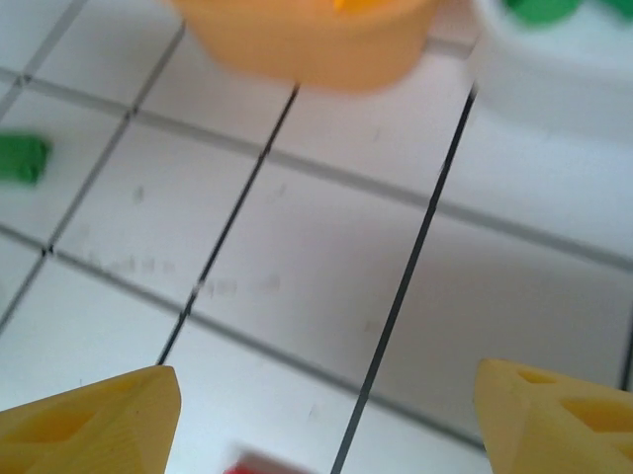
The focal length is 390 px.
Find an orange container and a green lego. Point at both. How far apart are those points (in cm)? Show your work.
Orange container: pixel (309, 41), depth: about 18.5 cm
Green lego: pixel (25, 152), depth: about 23.8 cm
Difference in the image plane: about 18.0 cm
Depth difference = 23.8 - 18.5 = 5.3 cm
Straight-line distance = sqrt(difference in the image plane^2 + depth difference^2) = sqrt(18.0^2 + 5.3^2) = 18.8 cm
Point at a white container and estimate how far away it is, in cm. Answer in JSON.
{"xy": [561, 76], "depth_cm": 15.7}
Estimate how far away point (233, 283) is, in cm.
20.6
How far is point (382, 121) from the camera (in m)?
0.223
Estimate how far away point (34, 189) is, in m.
0.247
